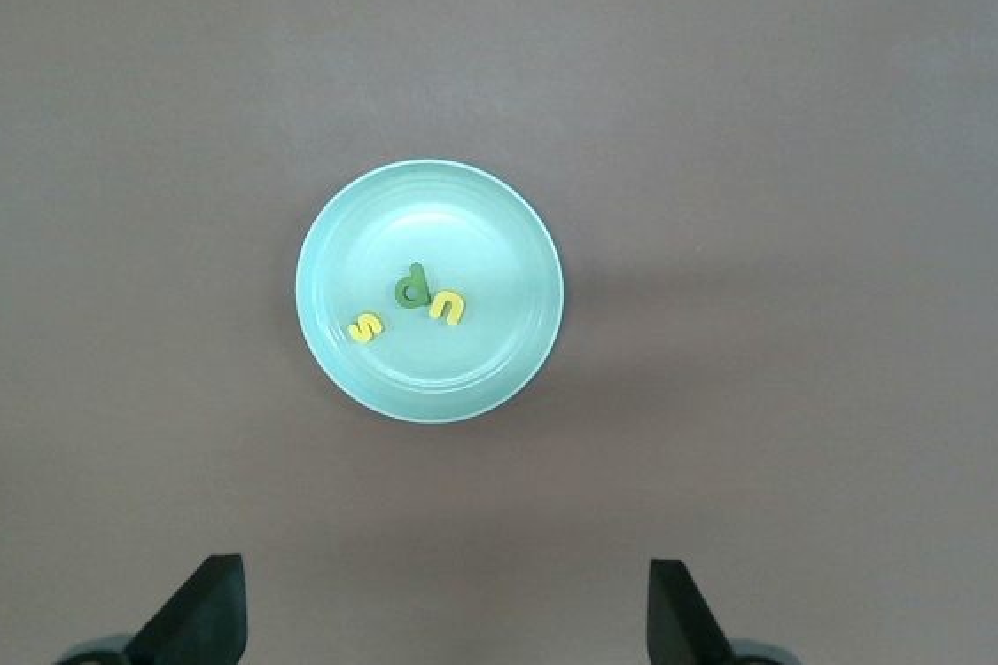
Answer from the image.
1. How wide must the gripper open to fit around the blue plate? Report lengths in millimeters.
198
2. So how far away from us is the blue plate in this picture? Report lengths in millimeters.
528
